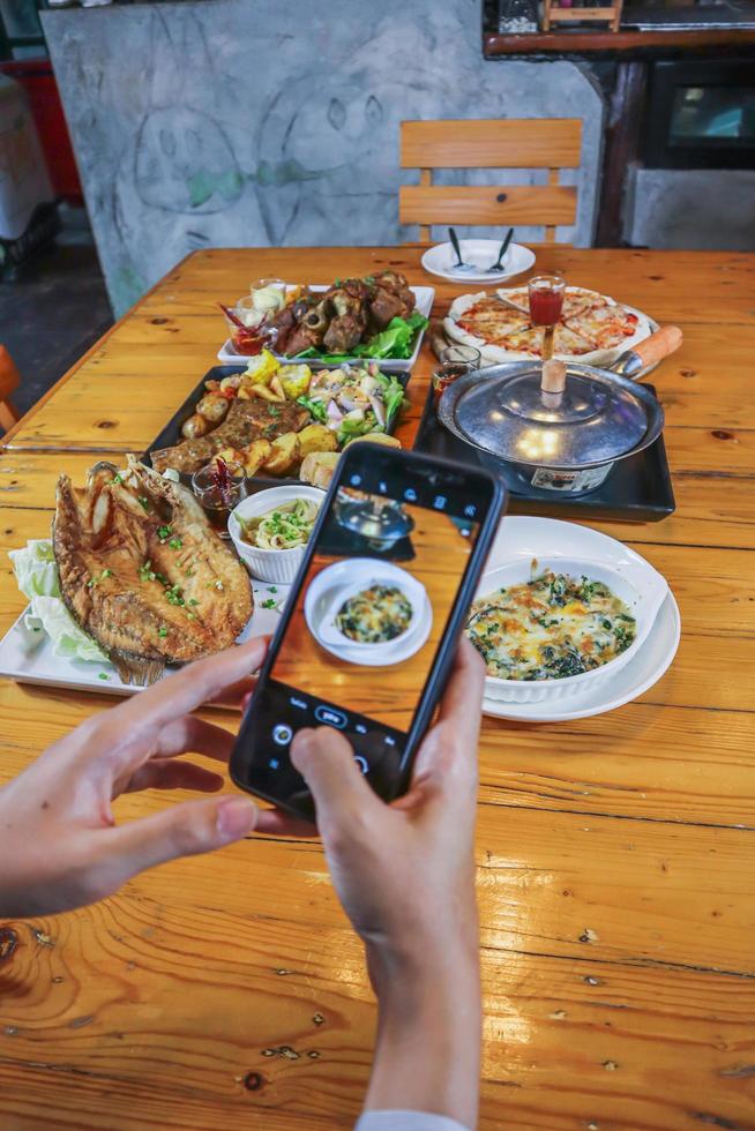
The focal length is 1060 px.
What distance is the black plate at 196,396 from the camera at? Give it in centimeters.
97.7

